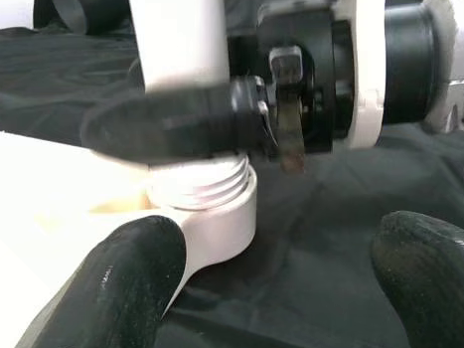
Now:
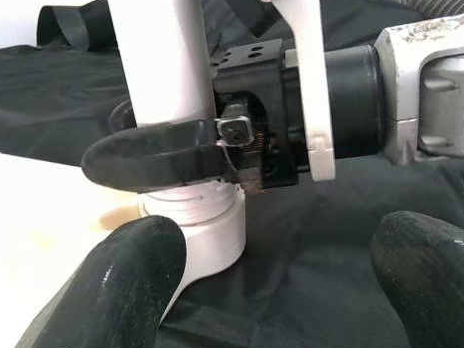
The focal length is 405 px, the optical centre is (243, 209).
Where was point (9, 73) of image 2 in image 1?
[5, 54]
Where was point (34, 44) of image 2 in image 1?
[30, 26]
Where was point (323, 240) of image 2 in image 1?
[324, 226]
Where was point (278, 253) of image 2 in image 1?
[279, 238]
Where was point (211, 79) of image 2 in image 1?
moved
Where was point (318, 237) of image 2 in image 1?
[319, 223]
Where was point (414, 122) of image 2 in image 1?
moved
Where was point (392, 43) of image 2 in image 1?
moved
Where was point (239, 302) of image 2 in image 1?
[239, 286]
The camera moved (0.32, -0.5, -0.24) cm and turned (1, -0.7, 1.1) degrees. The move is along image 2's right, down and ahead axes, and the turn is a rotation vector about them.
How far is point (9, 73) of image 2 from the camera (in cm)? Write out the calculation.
Match in image 1: (5, 54)
Lens distortion: small
Without the rotation = (5, 54) rotated by (-1, 0.7, -1.1) degrees = (10, 68)
Parallax in y = 68 - 73 = -5 px, too small to triangulate
Depth by eye ≈ 47.1 cm
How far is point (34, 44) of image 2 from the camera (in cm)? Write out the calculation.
Match in image 1: (30, 26)
Lens distortion: small
Without the rotation = (30, 26) rotated by (-1, 0.7, -1.1) degrees = (35, 40)
Parallax in y = 40 - 44 = -4 px, too small to triangulate
Depth by eye ≈ 58.9 cm
